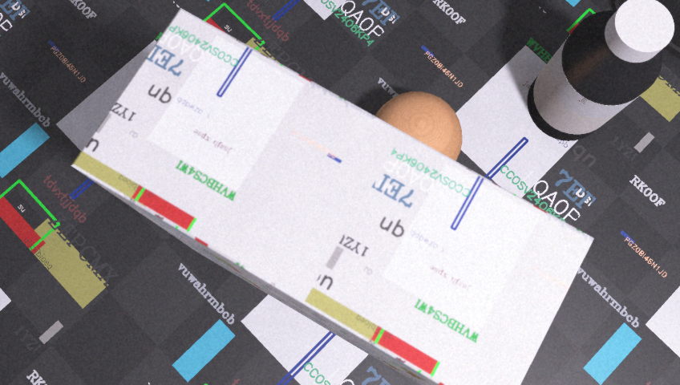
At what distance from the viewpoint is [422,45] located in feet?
1.521

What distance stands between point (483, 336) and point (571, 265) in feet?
0.119

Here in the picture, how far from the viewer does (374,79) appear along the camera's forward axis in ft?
1.502

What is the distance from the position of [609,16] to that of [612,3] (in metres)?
0.121

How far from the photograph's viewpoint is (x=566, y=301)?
16.86 inches

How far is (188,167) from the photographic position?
0.722 feet

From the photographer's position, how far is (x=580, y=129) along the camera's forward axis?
1.399ft

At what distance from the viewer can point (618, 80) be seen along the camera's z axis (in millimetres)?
363

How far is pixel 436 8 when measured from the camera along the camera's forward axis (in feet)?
1.541

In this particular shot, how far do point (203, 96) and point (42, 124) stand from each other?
0.881 feet

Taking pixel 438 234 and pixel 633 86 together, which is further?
pixel 633 86

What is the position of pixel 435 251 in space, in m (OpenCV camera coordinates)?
(0.030, 0.019, 0.215)

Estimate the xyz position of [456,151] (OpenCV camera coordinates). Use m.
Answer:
(0.070, -0.025, 0.406)

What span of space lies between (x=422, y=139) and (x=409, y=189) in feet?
0.578

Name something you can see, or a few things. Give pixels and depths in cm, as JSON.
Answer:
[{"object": "box", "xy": [334, 210], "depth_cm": 21.8}]

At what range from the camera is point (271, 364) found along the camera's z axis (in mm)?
417

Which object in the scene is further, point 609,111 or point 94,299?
point 94,299

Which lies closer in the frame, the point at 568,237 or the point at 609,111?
the point at 568,237
